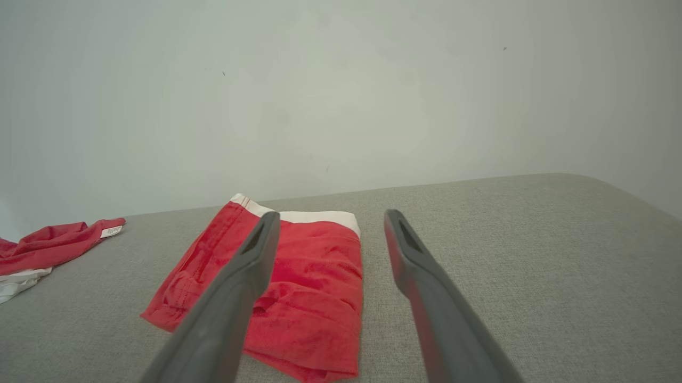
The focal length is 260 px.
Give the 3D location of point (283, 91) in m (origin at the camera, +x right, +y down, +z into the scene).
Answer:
(-0.126, -0.261, 0.569)

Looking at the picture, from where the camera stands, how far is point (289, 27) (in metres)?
0.516

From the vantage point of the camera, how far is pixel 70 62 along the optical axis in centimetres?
59.6

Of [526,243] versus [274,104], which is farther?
[274,104]

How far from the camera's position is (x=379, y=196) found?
0.438m

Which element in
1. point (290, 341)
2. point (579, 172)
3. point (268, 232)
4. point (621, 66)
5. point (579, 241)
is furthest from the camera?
point (579, 172)

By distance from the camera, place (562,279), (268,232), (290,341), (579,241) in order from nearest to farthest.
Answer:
1. (268,232)
2. (290,341)
3. (562,279)
4. (579,241)

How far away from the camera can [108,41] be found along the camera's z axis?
0.567 m

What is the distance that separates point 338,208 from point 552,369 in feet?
1.014

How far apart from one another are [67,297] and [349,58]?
59.7 centimetres

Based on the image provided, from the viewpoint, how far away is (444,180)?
60.9 cm

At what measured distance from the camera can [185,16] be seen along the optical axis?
52.9 centimetres

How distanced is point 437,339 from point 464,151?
59.6cm

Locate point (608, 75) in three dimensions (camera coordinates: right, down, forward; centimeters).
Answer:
(52.6, -26.4, 48.1)

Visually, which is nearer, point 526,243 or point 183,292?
point 183,292

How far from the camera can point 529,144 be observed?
0.553m

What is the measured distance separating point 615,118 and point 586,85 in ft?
0.329

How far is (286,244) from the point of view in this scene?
249mm

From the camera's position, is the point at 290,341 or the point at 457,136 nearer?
the point at 290,341

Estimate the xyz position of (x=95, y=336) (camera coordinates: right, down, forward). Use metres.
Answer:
(-0.250, 0.129, 0.250)

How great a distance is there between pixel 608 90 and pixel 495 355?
2.353 feet

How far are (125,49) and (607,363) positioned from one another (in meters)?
0.917

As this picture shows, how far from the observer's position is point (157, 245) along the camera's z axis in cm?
39.2
